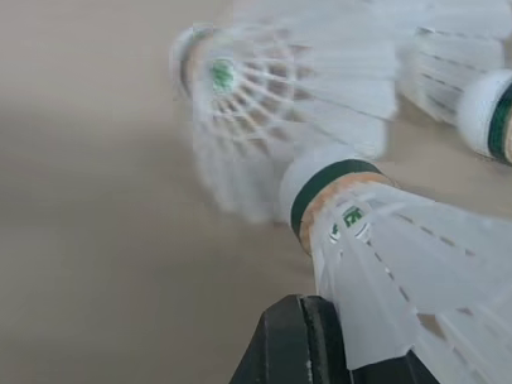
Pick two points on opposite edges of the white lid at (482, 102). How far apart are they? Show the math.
Real size ≈ 2.3 cm
Endpoints: (468, 144), (495, 70)
Size in pixels = √((495 − 468)² + (144 − 70)²) = 79 px
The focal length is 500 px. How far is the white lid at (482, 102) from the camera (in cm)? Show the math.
Distance = focal length × real size / size in pixels = 500 × 2.3 / 79 = 14.6 cm
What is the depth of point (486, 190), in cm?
14.9
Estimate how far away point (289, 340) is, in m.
0.070
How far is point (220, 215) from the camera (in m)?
0.151
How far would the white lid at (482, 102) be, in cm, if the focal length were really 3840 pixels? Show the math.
Distance = focal length × real size / size in pixels = 3840 × 2.3 / 79 = 111.8 cm
